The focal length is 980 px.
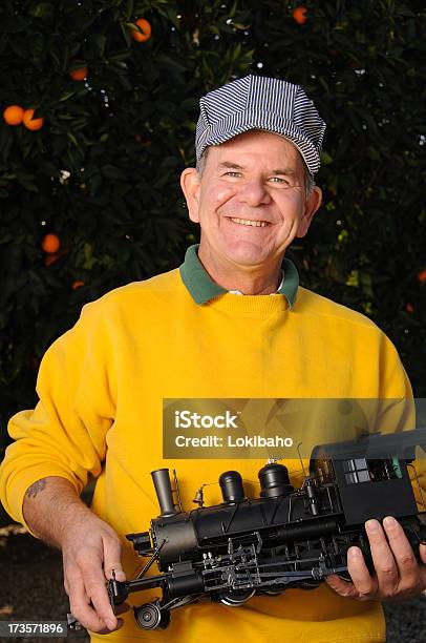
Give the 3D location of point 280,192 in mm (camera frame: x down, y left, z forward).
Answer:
(-262, -138, 1994)

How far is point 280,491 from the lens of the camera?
1688 mm

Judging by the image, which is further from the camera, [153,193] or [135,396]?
[153,193]

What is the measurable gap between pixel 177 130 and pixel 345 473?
2.04 metres

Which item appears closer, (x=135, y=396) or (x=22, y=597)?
(x=135, y=396)

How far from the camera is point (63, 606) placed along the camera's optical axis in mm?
4445

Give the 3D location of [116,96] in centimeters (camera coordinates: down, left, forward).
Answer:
(-76, 32, 331)

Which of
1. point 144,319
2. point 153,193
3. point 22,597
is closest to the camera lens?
point 144,319

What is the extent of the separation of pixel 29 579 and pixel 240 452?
298 centimetres

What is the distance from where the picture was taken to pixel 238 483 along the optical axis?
5.61 feet

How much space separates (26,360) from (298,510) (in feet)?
6.42

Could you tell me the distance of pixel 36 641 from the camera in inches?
161

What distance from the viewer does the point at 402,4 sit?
3.64 m

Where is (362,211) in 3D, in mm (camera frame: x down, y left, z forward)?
(-429, -585, 3832)

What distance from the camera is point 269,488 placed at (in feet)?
5.58

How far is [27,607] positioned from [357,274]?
6.82 ft

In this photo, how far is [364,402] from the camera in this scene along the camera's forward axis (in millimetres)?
1999

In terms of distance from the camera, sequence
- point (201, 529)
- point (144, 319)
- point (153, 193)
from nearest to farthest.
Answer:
point (201, 529) → point (144, 319) → point (153, 193)

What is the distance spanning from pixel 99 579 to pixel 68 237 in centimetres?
195

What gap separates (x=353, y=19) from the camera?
11.8 feet

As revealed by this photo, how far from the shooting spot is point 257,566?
1.59m

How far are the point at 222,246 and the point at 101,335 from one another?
32 centimetres
